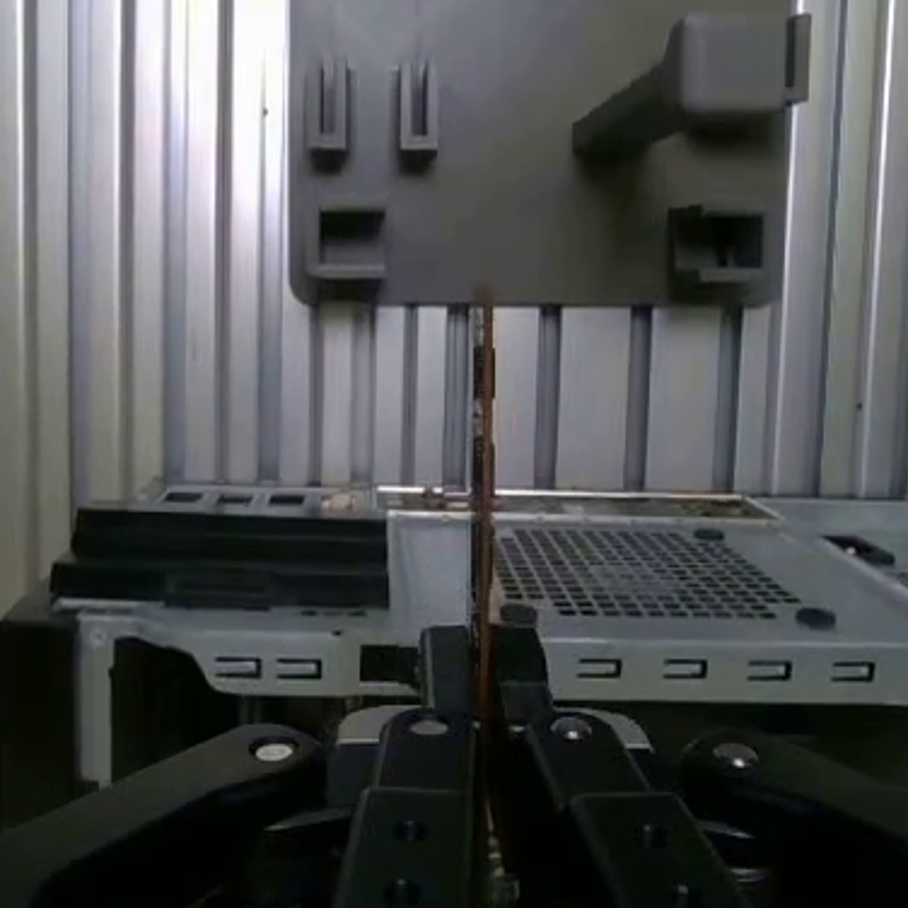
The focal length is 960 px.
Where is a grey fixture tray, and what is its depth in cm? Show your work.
Position in the image: (551, 54)
Endpoints: (292, 39), (808, 42)
Size in pixels = √((808 - 292)² + (42 - 39)²) = 516 px
Physical size ≈ 19.8 cm
Distance = focal length · physical size / size in pixels = 960 · 19.8 / 516 = 36.8 cm
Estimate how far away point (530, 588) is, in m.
0.276
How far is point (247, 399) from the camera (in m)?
0.401
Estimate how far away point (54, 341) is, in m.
0.395
